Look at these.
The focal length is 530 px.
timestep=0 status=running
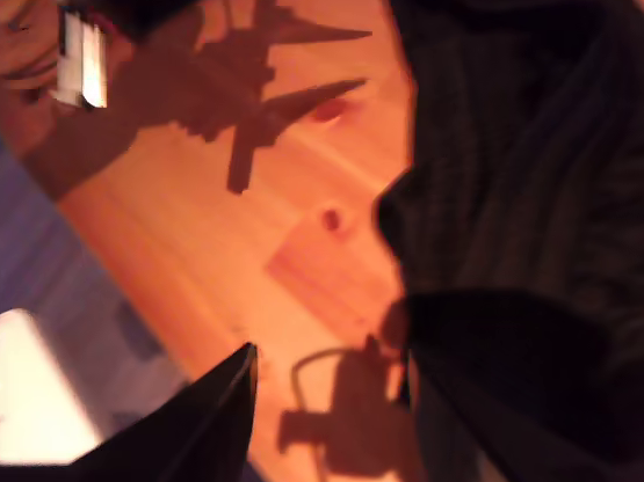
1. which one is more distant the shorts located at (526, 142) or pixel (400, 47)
Pixel (400, 47)
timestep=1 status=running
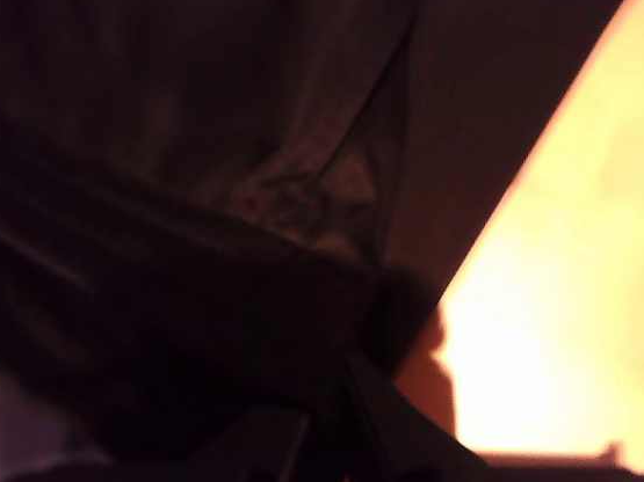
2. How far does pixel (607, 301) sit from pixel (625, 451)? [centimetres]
Around 5.0 centimeters
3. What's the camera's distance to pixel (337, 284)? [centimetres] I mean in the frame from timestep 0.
Around 33.9 centimeters
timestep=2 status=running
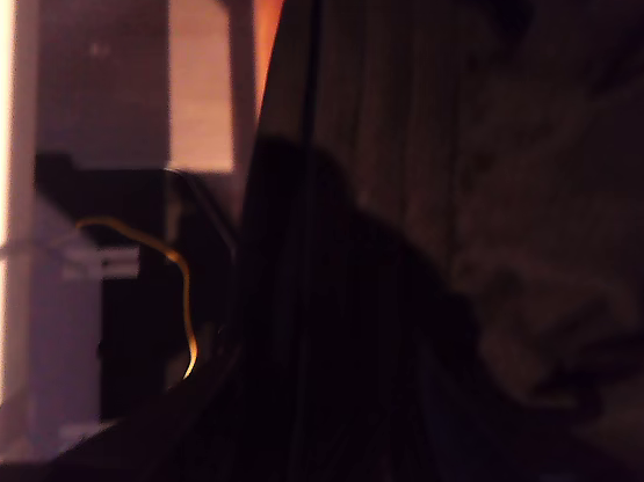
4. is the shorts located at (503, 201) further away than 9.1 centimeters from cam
Yes
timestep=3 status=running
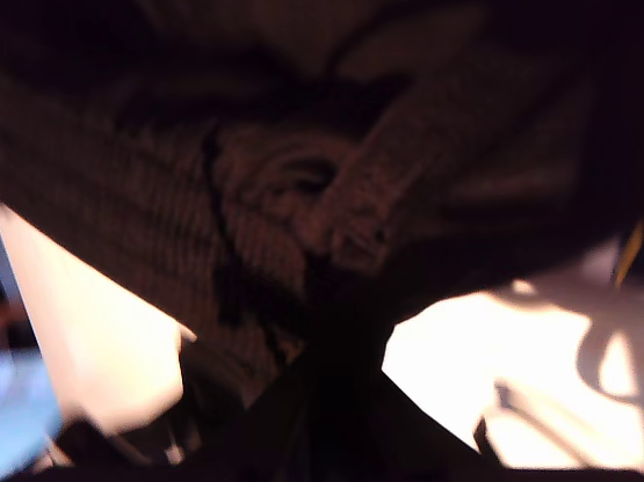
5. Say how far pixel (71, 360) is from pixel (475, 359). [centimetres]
Around 46.8 centimeters
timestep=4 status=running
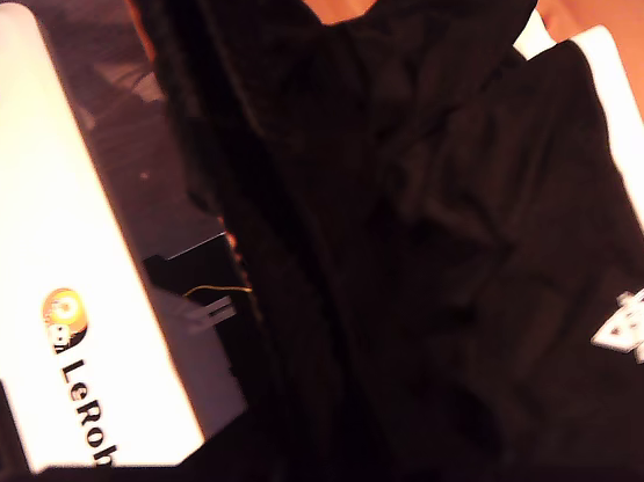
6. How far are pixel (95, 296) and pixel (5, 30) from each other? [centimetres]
Around 24.9 centimeters
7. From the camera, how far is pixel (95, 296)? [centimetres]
Around 41.4 centimeters
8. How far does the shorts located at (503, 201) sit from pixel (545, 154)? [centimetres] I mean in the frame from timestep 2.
Around 2.6 centimeters
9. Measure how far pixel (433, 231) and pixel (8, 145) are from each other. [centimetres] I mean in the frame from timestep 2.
Around 14.7 centimeters
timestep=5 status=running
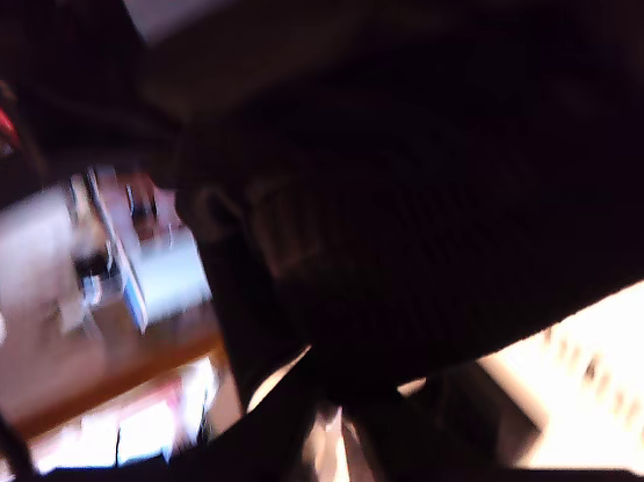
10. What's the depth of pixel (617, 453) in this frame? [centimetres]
Around 26.8 centimeters
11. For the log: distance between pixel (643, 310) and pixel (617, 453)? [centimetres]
Around 8.3 centimeters
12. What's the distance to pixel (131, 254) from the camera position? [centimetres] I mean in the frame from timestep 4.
Around 42.6 centimeters
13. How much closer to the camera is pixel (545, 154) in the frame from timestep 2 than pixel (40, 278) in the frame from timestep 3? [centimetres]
31.2 centimeters
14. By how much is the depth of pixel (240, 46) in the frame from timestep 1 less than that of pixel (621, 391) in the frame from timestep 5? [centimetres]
5.0 centimeters
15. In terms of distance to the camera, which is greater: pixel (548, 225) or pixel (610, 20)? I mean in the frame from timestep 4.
Pixel (610, 20)
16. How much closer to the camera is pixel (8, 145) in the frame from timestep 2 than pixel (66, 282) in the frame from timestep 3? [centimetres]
31.1 centimeters
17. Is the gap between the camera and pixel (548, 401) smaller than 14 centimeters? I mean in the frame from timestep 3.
No
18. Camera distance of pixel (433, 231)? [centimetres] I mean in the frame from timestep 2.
Around 19.7 centimeters
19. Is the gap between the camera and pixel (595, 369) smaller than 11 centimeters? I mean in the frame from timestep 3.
No
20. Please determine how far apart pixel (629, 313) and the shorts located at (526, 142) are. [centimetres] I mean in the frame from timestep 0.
Around 10.4 centimeters
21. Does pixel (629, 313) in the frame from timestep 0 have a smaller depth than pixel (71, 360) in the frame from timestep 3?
Yes
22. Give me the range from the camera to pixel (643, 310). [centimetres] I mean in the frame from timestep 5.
Around 23.8 centimeters
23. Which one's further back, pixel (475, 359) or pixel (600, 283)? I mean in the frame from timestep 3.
Pixel (475, 359)
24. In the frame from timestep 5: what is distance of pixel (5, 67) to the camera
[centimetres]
Around 21.7 centimeters
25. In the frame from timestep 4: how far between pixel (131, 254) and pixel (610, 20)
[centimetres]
Around 42.6 centimeters
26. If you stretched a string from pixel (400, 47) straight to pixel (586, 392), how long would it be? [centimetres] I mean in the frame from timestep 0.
Around 25.4 centimeters
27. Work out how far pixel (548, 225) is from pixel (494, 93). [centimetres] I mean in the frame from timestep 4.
Around 9.8 centimeters
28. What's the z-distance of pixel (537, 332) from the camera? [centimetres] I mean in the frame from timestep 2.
Around 19.9 centimeters
